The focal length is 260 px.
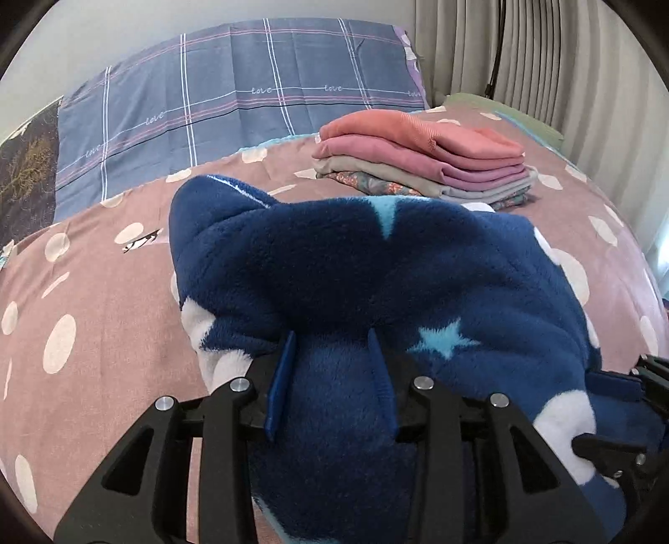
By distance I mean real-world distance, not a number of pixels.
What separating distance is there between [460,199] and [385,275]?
15.5 cm

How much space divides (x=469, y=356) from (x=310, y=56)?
0.992 metres

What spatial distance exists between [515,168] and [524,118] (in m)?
0.741

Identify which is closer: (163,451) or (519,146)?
(163,451)

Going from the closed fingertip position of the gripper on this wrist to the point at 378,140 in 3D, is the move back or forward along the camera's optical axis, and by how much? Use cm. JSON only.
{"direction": "forward", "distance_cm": 12.1}

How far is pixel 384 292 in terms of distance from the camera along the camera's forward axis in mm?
109

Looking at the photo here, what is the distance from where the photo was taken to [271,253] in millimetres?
103

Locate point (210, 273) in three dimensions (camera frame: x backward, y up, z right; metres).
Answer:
(-0.103, -0.001, -0.053)

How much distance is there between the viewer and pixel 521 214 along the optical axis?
0.234 meters

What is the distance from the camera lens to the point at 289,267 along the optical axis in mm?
104

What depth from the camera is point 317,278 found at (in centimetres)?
10.6

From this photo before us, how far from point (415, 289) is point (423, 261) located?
0.013 meters

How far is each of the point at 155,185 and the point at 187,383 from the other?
21.68 inches

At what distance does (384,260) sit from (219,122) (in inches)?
29.75

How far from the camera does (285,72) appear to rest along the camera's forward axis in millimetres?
659

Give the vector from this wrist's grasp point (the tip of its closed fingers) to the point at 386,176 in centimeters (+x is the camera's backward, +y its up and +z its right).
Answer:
(-12.2, 13.5, 5.8)

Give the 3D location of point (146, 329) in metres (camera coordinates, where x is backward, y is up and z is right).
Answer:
(-0.165, -0.046, -0.148)

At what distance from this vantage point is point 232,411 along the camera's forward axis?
0.063m

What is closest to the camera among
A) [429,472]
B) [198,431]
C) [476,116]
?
[429,472]

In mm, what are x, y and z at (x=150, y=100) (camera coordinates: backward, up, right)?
(-524, 547, -577)

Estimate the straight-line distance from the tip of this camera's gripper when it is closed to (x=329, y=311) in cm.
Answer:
2.7

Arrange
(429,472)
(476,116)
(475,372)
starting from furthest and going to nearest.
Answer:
(476,116) → (475,372) → (429,472)

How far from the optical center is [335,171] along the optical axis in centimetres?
36.8

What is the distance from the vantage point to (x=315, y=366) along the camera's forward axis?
9.8cm

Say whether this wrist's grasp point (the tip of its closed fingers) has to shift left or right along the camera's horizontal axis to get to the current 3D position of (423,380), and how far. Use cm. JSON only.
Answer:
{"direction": "right", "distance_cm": 3.1}

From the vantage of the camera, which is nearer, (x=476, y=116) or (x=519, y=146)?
(x=519, y=146)

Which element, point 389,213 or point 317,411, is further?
point 389,213
